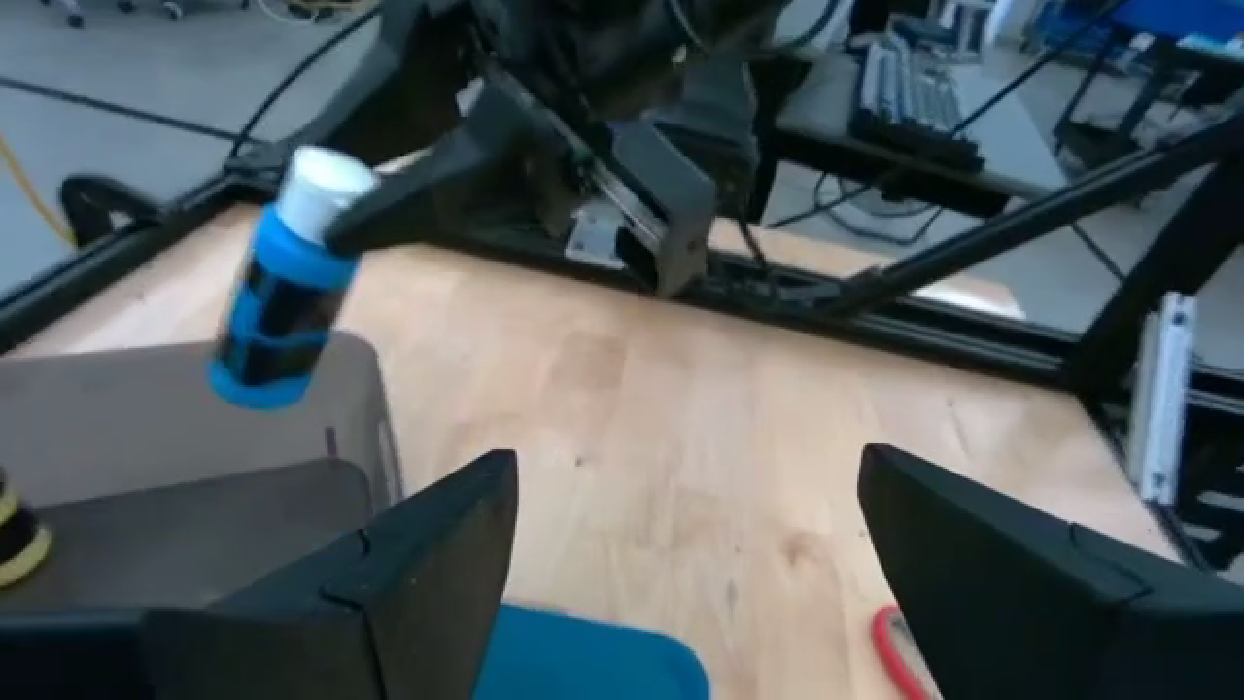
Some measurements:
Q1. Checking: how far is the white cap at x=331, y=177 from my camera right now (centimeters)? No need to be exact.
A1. 20

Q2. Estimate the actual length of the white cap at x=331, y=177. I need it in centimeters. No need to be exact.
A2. 3

